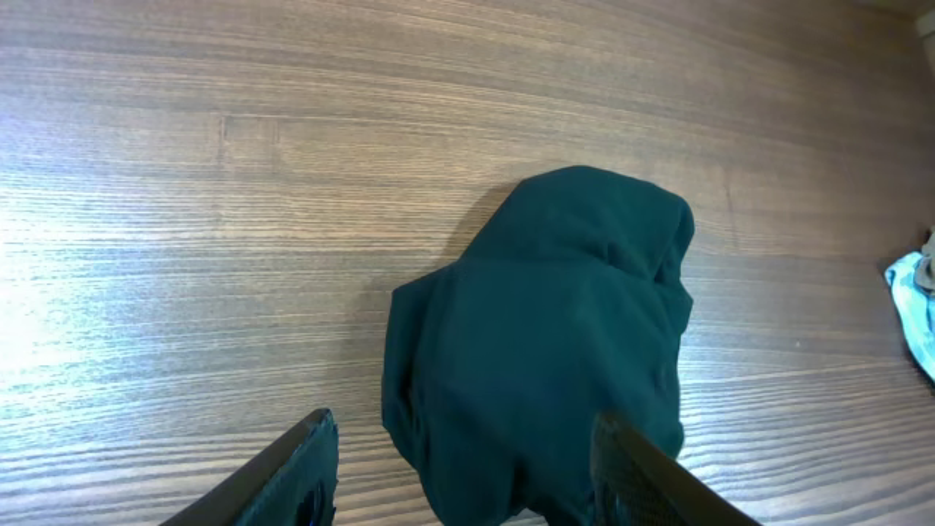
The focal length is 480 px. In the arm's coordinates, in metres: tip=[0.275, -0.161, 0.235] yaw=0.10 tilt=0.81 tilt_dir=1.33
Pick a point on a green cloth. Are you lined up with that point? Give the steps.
Green cloth: at (586, 364)
Going straight down, the gripper lands at: (346, 412)
Error right in the picture ≈ 0.136 m
Error up in the picture ≈ 0.031 m
Picture right, in the arm's axes = (cos(yaw), sin(yaw)) = (cos(0.10), sin(0.10)) = (0.995, 0.100)
Picture up, in the arm's axes = (-sin(yaw), cos(yaw)) = (-0.100, 0.995)
Move = error right × picture right + error up × picture up = 0.136 × (0.995, 0.100) + 0.031 × (-0.100, 0.995) = (0.132, 0.044) m
Goal = tip + move = (0.275, -0.161) + (0.132, 0.044) = (0.407, -0.117) m
Length of the move = √(0.132² + 0.044²) = 0.139 m
Lined up (within 0.02 m)? 0.139 ≥ 0.02, so no
